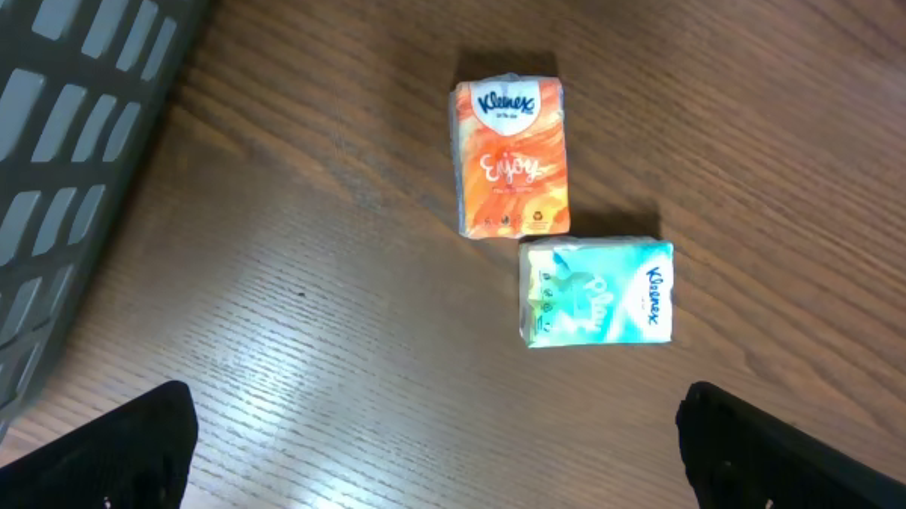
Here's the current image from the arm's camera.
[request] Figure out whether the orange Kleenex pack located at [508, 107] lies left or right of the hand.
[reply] right
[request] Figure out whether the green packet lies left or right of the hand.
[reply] right
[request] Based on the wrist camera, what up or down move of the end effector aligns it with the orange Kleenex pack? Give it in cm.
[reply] 2.6 cm up
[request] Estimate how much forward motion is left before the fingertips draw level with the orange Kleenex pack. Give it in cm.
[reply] 16.2 cm
